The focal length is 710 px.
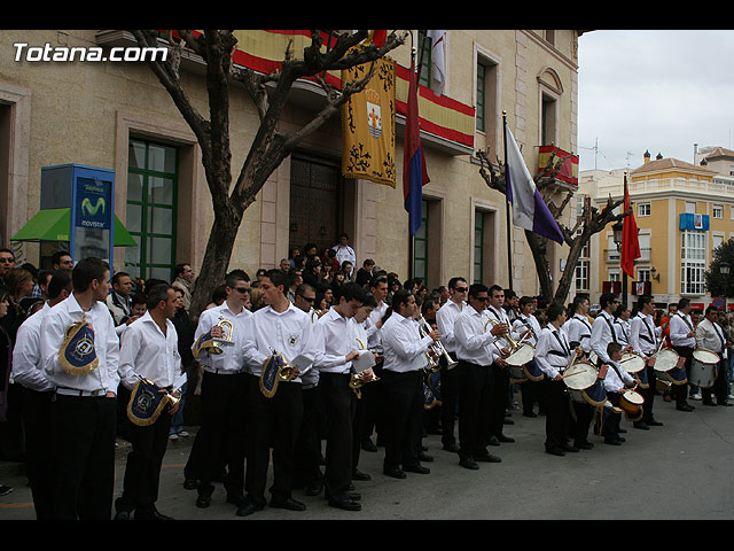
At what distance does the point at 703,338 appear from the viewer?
1436cm

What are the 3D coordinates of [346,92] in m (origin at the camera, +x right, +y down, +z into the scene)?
(-0.30, -2.71, 10.48)

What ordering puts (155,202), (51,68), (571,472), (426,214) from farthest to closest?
(426,214), (155,202), (51,68), (571,472)

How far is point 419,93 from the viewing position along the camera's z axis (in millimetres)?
18203

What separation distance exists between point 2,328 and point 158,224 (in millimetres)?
6964

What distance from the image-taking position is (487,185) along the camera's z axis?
21.0 metres

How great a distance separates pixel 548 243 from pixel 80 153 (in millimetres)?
19167

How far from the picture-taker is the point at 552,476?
319 inches

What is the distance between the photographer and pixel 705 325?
47.3 ft

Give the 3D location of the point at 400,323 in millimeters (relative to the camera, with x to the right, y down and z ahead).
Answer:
(379, 533, 7938)

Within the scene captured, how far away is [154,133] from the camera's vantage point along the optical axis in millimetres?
12727

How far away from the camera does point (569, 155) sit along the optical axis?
2300 cm

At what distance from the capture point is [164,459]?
27.5ft

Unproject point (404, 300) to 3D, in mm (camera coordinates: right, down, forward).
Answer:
(417, 276, 7922)

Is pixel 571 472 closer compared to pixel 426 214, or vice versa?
pixel 571 472

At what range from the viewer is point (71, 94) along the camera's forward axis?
11.5 m

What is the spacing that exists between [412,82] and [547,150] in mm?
11349

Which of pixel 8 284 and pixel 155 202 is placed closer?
pixel 8 284

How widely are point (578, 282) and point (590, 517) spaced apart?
60.1 metres

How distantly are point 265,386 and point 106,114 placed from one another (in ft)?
24.9

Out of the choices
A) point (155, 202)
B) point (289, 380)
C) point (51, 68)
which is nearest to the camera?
point (289, 380)

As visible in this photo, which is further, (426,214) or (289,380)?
(426,214)

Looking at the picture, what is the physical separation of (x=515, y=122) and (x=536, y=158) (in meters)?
1.83
